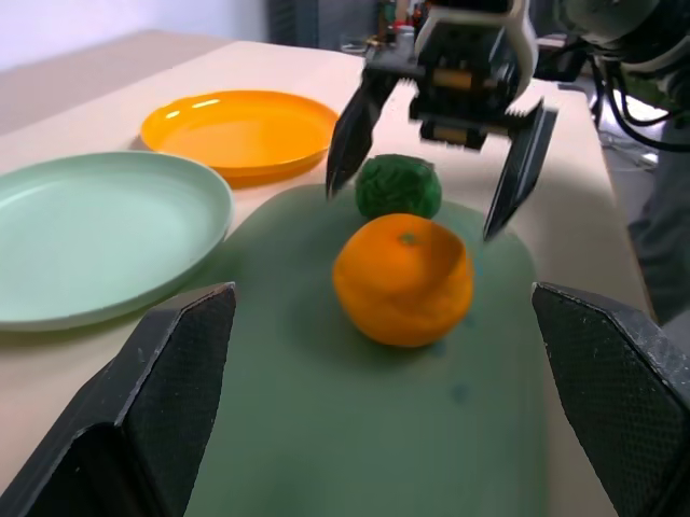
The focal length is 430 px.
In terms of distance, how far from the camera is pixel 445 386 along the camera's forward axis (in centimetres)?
22.0

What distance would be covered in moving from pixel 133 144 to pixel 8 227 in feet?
0.53

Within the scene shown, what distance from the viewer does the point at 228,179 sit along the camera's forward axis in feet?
1.22

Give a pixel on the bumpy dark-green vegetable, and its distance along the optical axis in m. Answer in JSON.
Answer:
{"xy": [397, 186], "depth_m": 0.297}

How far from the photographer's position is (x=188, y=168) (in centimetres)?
35.7

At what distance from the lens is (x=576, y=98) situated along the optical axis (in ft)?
2.04

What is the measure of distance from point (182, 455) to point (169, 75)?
2.232 ft

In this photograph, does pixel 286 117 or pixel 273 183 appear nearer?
pixel 273 183

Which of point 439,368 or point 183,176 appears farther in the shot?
point 183,176

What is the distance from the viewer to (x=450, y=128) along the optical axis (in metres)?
0.24

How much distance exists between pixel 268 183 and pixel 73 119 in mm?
286

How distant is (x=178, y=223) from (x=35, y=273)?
97mm

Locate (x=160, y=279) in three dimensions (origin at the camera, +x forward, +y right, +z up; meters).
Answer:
(0.270, -0.119, -0.013)

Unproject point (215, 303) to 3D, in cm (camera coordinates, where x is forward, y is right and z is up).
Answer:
(8.8, -2.8, -0.9)

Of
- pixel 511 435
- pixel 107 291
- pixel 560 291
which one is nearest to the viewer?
pixel 560 291

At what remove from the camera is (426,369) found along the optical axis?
22.7 centimetres

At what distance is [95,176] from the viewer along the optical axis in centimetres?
35.9

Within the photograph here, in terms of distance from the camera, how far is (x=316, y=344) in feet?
0.78
